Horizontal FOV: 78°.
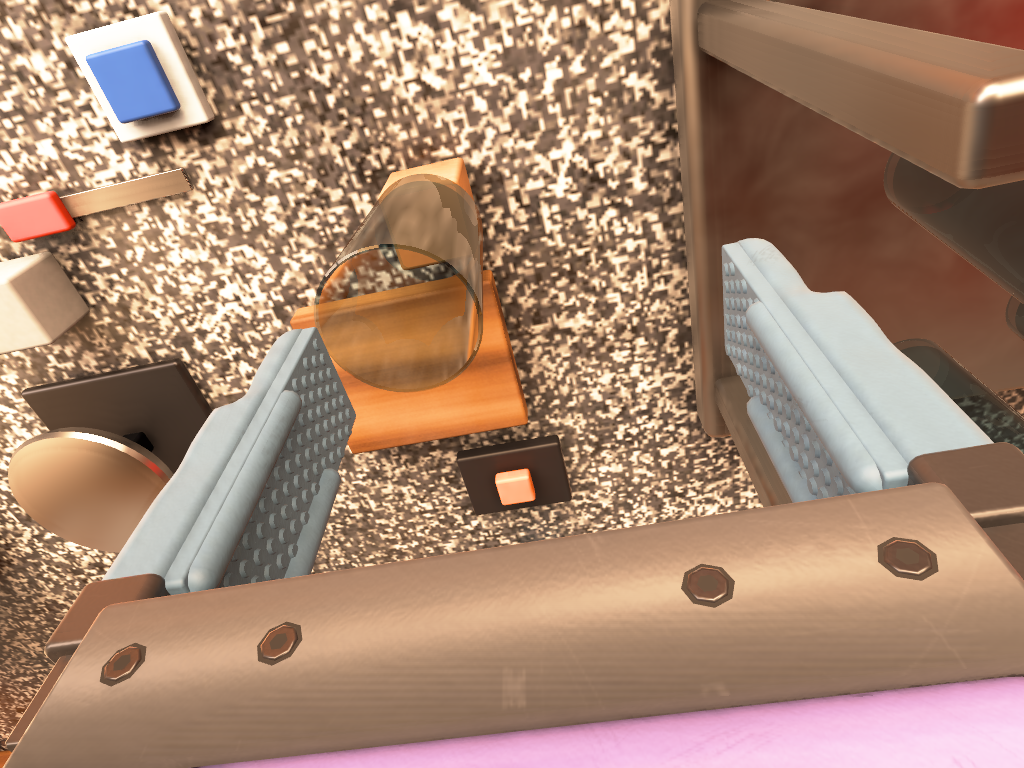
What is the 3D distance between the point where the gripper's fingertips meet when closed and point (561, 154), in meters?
0.290

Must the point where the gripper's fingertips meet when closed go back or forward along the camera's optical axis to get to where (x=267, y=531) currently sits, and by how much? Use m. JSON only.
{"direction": "back", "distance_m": 0.040}

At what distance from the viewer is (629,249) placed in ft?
1.457

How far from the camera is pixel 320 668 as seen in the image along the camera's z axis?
0.061 m

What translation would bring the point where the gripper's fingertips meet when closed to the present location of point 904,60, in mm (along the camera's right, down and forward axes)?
(95, -69, 4)

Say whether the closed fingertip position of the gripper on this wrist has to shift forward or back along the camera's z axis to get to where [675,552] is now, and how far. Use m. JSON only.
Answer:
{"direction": "back", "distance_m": 0.090}

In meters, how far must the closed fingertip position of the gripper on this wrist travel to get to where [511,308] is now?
0.321

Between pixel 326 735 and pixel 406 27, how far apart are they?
0.395m

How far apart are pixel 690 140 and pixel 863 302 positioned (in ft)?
0.549

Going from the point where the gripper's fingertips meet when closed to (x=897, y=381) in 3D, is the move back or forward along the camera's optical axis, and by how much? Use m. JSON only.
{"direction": "back", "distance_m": 0.063}

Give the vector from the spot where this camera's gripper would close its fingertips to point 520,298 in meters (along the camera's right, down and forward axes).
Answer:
(0.004, -0.052, 0.313)

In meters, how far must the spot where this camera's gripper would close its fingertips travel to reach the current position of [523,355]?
0.341

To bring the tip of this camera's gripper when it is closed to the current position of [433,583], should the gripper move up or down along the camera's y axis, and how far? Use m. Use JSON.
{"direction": "down", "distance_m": 0.032}

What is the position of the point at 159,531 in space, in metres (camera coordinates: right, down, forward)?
(-0.055, 0.023, 0.099)

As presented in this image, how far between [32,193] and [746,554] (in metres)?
0.519

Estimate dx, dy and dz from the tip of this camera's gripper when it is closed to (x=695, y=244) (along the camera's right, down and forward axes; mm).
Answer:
(115, -78, 252)

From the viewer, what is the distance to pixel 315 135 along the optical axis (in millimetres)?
401

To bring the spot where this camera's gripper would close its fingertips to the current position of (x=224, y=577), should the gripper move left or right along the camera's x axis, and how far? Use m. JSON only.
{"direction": "left", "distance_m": 0.048}

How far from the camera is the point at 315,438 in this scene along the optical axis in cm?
14.0

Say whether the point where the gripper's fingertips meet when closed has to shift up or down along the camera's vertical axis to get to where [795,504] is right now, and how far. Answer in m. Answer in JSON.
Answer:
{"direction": "down", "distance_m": 0.024}
